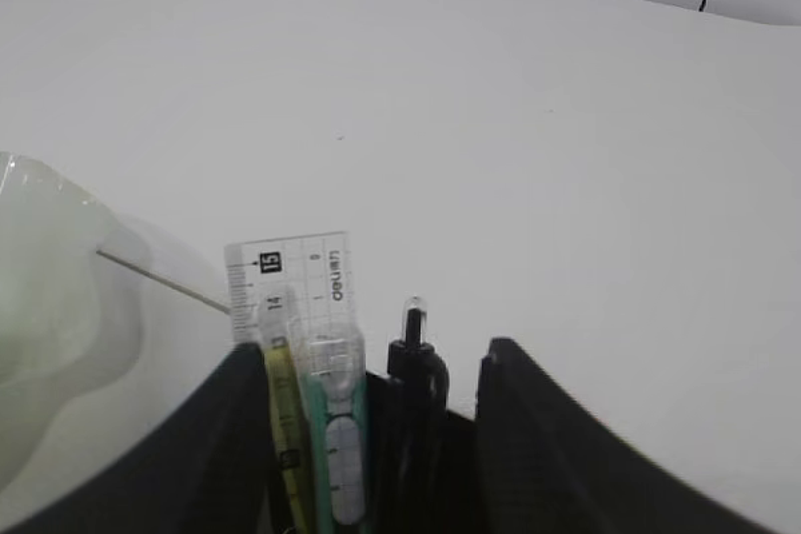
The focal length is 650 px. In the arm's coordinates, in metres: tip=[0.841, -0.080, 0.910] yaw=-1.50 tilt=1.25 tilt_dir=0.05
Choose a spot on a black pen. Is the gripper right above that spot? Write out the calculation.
Black pen: pixel (415, 375)
Going straight down, the gripper lands at: (355, 517)
Offset right in the picture ≈ 0.014 m
Offset up in the picture ≈ 0.023 m
Picture right, in the arm's axes = (cos(yaw), sin(yaw)) = (cos(-1.50), sin(-1.50)) = (0.071, -0.997)
Picture up, in the arm's axes = (-sin(yaw), cos(yaw)) = (0.997, 0.071)
Move = offset right * picture right + offset up * picture up = 0.014 * (0.071, -0.997) + 0.023 * (0.997, 0.071) = (0.024, -0.012) m
New position = tip + move = (0.841, -0.080) + (0.024, -0.012) = (0.865, -0.092) m
Length of the move = sqrt(0.024^2 + (-0.012)^2) = 0.027 m
Lined up (within 0.02 m)? 0.027 >= 0.02, so no
